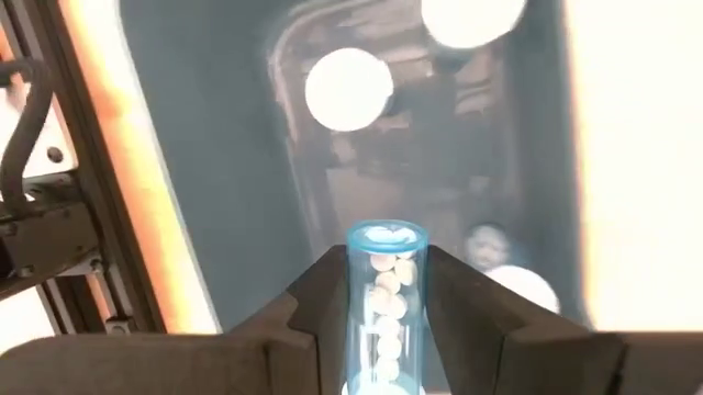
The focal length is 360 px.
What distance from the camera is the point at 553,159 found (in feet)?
0.57

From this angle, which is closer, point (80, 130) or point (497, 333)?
point (497, 333)

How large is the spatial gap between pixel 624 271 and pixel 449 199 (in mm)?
97

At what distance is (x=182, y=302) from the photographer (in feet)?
0.80

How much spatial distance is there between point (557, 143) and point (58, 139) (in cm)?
26.7

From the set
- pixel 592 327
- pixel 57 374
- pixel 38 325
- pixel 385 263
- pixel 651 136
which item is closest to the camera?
pixel 57 374

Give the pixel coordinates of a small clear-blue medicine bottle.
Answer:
[386,298]

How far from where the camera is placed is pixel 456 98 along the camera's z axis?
17.2 cm

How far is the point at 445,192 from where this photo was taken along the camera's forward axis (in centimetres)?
18.6

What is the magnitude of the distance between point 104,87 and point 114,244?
3.75 inches

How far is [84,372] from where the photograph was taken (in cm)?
3.6

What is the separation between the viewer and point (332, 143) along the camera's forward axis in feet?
0.62

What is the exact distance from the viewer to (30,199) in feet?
0.62

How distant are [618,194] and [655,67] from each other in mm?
58

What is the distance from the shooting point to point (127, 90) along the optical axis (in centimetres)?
20.6

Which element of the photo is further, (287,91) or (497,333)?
(287,91)

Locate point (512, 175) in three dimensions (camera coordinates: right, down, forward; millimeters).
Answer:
(79, -13, 178)

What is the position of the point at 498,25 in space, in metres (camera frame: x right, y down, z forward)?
(0.065, -0.080, 0.160)
